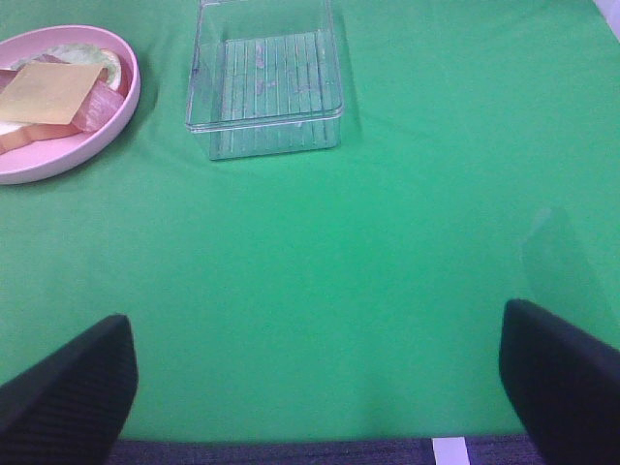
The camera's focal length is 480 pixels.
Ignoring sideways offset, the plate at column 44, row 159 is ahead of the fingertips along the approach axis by 33.9 cm.
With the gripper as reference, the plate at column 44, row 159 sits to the left.
